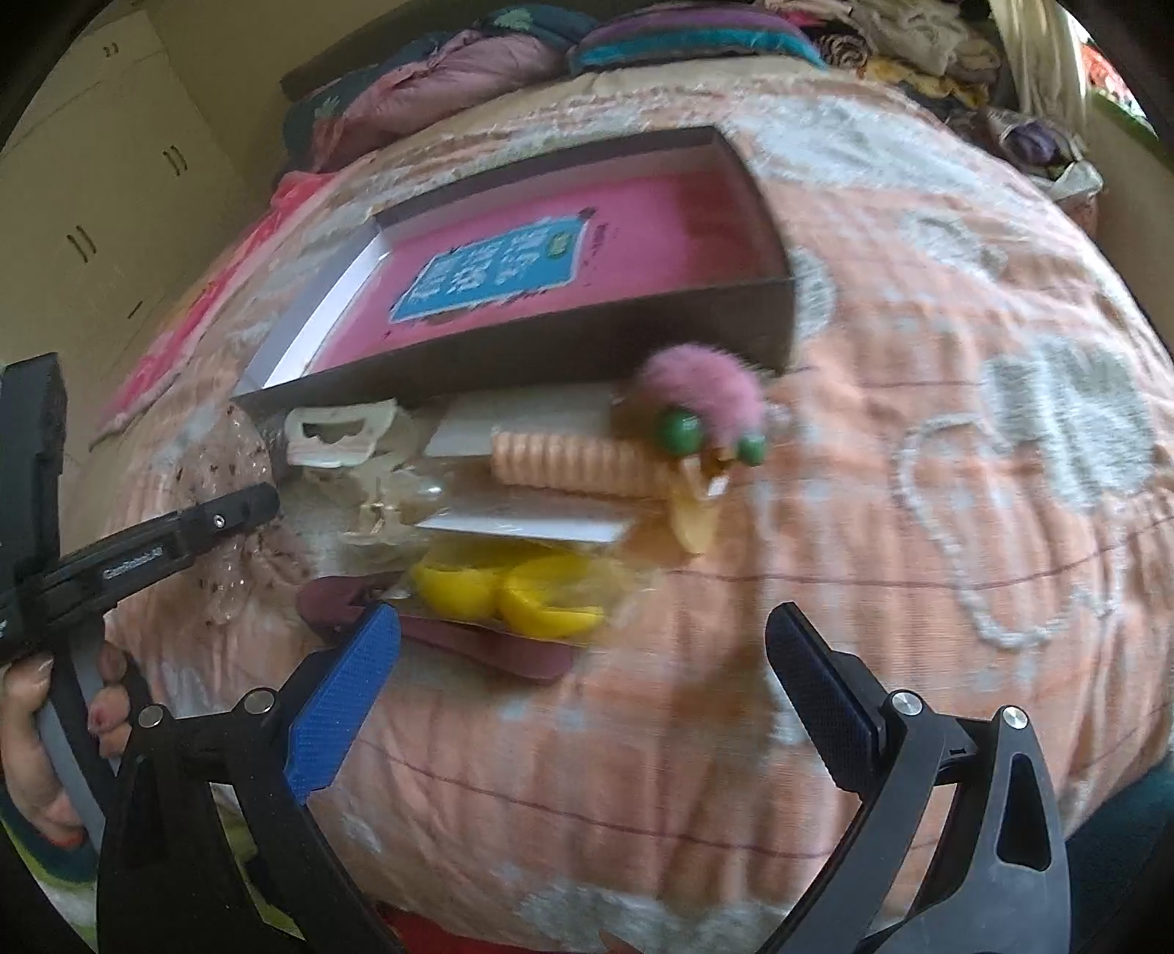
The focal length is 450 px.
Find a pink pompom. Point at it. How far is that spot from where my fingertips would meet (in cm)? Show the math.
Where the fingertips would meet: at (587, 606), depth ≈ 12.9 cm
Pink pompom: at (698, 379), depth ≈ 12.3 cm
Forward = object depth - fingertip depth = 12.3 - 12.9 = -0.6 cm
Right of the fingertips ≈ 3.2 cm
Down from the fingertips ≈ -6.6 cm
Total distance = sqrt(forward^2 + right^2 + down^2) = sqrt((-0.6)^2 + 3.2^2 + (-6.6)^2) = 7.4 cm
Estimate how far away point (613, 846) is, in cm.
9.9
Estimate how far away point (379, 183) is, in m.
0.519
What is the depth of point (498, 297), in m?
0.228
